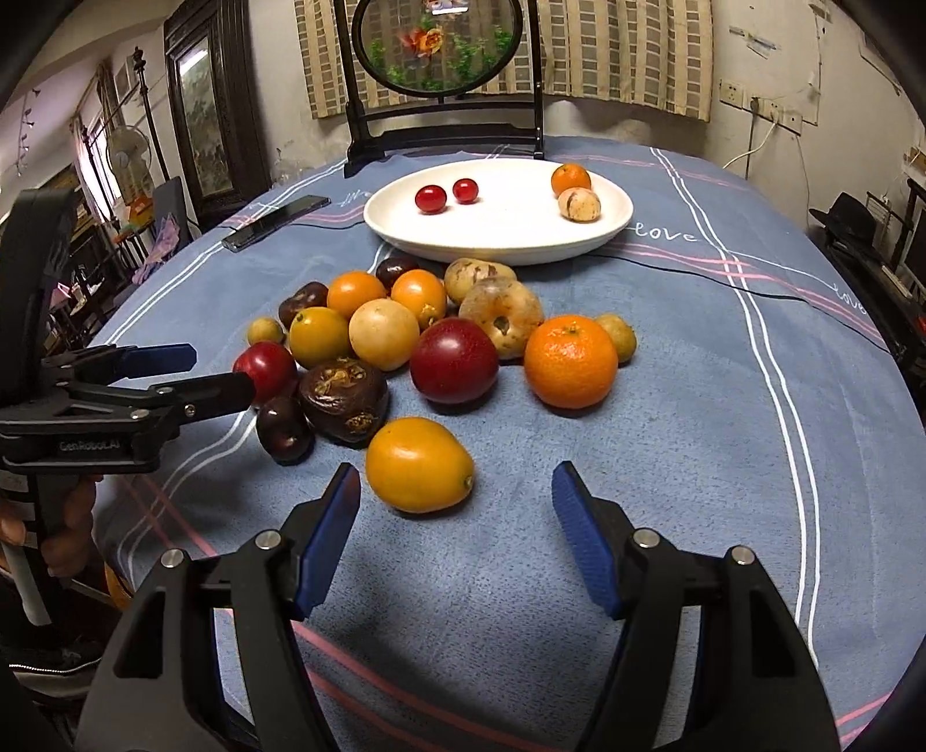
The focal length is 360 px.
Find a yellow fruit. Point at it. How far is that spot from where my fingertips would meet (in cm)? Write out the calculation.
Where the fingertips would meet: at (461, 476), depth: about 12.9 cm
Yellow fruit: at (419, 468), depth: about 12.2 cm
Forward = object depth - fingertip depth = 12.2 - 12.9 = -0.7 cm
Right of the fingertips: about -1.5 cm
Down from the fingertips: about -0.5 cm
Straight-line distance = sqrt(forward^2 + right^2 + down^2) = sqrt((-0.7)^2 + (-1.5)^2 + (-0.5)^2) = 1.7 cm
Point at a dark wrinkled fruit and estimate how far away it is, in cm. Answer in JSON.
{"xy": [345, 393], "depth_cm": 15.7}
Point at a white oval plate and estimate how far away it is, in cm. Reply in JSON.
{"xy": [515, 222], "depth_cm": 31.0}
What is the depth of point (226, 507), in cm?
13.8
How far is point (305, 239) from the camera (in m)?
0.351
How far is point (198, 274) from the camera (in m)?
0.351
